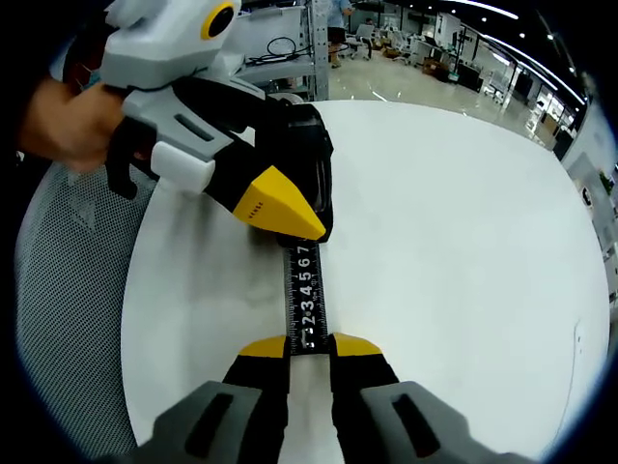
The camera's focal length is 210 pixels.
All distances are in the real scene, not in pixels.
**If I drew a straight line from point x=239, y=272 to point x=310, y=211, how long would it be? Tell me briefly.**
81 millimeters or so.

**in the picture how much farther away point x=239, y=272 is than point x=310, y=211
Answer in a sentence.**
I'd say 44 millimeters.

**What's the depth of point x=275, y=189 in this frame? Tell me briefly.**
About 94 millimeters.

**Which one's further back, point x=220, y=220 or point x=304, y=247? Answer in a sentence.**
Point x=220, y=220 is further away.

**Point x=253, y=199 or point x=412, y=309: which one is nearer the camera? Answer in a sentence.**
Point x=253, y=199 is closest.

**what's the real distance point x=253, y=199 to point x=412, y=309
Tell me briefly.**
Somewhere around 127 millimeters.

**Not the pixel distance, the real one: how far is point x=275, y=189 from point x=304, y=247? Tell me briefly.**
Best guess: 60 millimeters.

